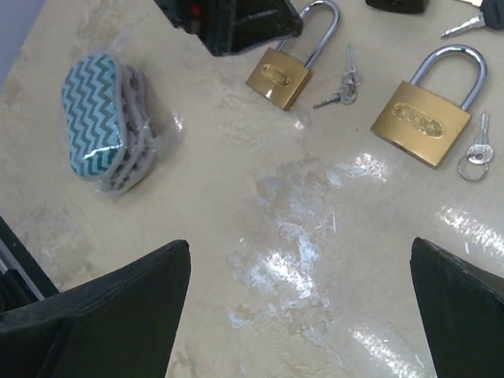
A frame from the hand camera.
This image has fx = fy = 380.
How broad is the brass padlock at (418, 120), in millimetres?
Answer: 59 millimetres
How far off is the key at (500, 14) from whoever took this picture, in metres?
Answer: 0.307 metres
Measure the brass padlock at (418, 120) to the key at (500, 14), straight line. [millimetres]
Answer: 108 millimetres
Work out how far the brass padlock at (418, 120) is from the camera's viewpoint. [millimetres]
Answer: 317 millimetres
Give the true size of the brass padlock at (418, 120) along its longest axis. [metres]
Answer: 0.101 metres
